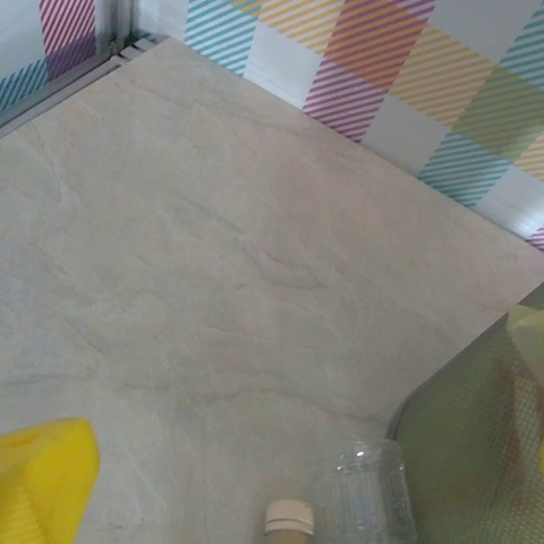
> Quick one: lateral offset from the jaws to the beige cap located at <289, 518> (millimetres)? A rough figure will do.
left 17mm
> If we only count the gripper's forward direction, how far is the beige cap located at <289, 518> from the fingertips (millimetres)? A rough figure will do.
120mm
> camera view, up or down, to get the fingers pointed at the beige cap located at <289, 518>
down
